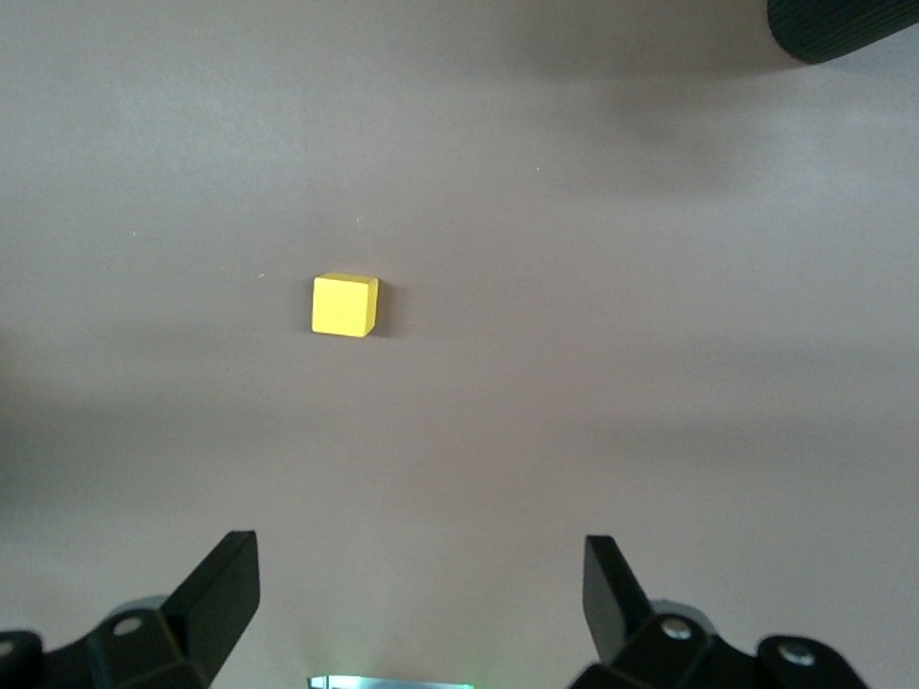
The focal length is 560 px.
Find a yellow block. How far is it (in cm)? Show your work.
Location: (345, 305)
Endpoints: (342, 334), (347, 274)
Size in the image = sqrt((347 - 342)**2 + (334 - 274)**2) = 60 px
Physical size ~ 5.4 cm
Distance = focal length * physical size / size in the image = 560 * 5.4 / 60 = 50.4 cm
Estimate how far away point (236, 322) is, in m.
0.557
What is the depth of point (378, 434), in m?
0.577
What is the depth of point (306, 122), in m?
0.507
